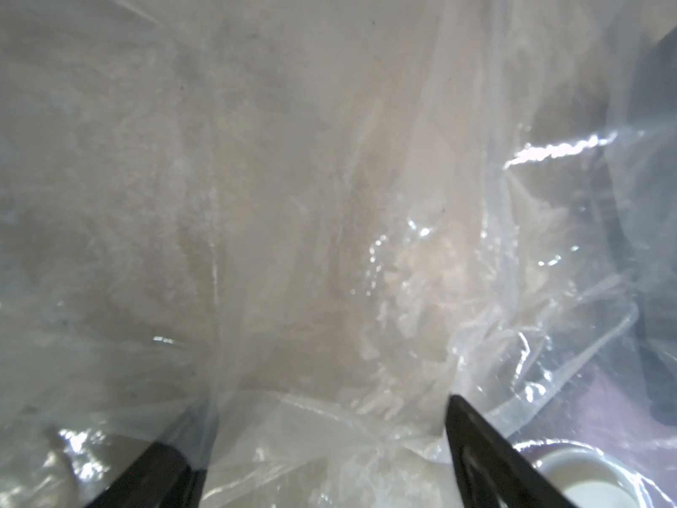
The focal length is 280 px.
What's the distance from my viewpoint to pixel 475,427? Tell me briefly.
Along the camera's viewing axis, pixel 475,427 is 3 inches out.

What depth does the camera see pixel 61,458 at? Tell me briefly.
Pixel 61,458 sits 3 inches from the camera.

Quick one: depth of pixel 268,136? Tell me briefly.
Measured from the camera, pixel 268,136 is 4 inches away.

